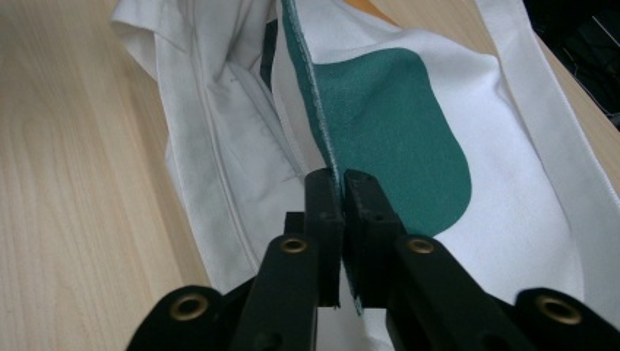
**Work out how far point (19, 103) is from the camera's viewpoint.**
0.202 m.

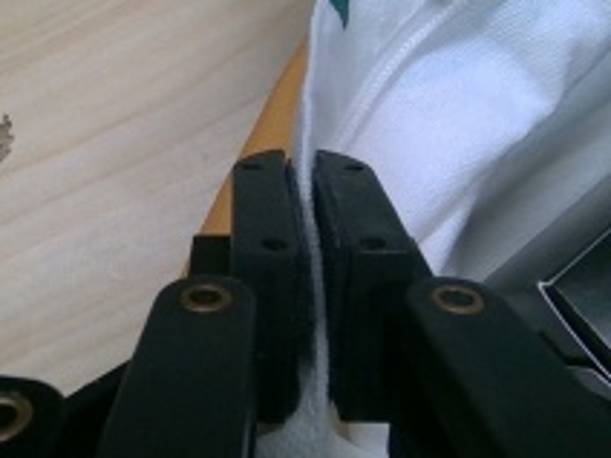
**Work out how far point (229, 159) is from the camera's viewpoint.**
0.186 m.

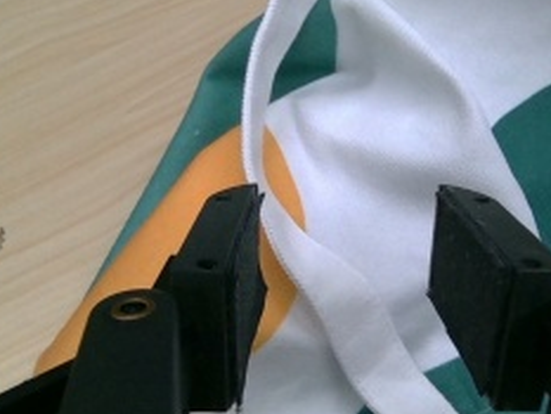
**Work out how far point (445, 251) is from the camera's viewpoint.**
0.106 m.

